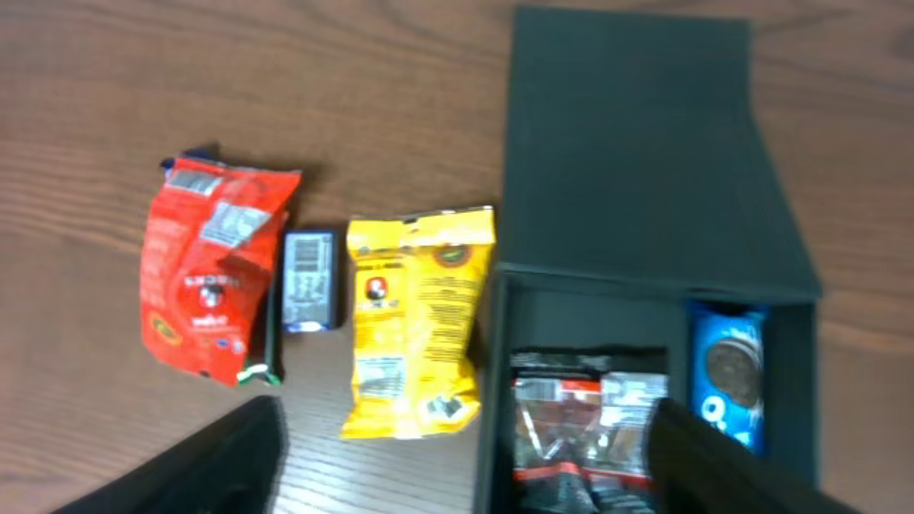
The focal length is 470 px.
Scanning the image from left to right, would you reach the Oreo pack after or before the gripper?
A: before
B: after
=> B
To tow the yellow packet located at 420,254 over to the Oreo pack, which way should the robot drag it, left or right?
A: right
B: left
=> A
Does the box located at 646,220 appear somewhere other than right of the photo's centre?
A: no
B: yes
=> A
